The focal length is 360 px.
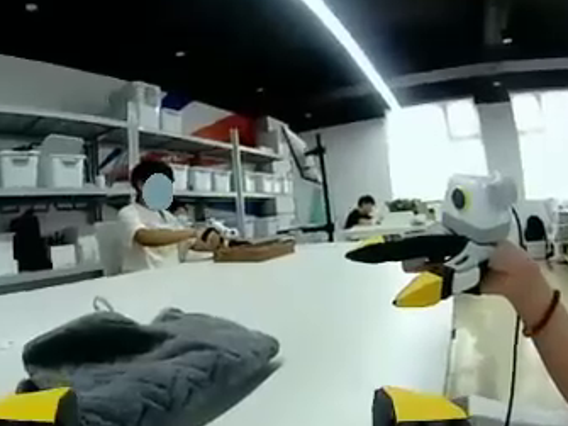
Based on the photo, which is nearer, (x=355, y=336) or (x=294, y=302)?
(x=355, y=336)

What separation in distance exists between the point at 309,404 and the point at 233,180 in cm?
389.9

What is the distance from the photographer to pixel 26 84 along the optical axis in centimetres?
242.8

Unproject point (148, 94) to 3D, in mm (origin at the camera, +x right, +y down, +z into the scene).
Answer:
(-1223, -1128, 3039)

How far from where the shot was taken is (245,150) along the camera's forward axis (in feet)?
14.40

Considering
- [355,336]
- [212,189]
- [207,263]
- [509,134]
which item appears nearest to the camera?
[355,336]

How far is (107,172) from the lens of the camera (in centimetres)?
317.9

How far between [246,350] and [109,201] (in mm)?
3212

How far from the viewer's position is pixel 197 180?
3578mm

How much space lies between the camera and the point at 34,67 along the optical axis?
8.197 feet

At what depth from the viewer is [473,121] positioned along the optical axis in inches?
201.36

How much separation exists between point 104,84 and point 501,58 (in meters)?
5.29

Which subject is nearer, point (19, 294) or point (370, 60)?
point (19, 294)

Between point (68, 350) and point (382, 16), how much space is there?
3994 millimetres

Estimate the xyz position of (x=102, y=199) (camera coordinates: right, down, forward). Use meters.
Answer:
(-1.650, -0.142, 2.983)

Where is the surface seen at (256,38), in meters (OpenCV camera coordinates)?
(-0.227, -1.864, 3.501)

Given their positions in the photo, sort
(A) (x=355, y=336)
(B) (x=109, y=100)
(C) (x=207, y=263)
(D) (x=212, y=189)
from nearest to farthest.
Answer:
(A) (x=355, y=336) → (C) (x=207, y=263) → (B) (x=109, y=100) → (D) (x=212, y=189)

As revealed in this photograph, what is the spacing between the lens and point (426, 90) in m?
5.27

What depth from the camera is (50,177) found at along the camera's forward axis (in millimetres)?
2132

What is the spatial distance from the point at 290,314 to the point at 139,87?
2.96 meters

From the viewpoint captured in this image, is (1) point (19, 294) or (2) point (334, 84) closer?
(1) point (19, 294)

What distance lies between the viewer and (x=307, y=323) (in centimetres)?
56.2

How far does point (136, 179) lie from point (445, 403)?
204.6 cm
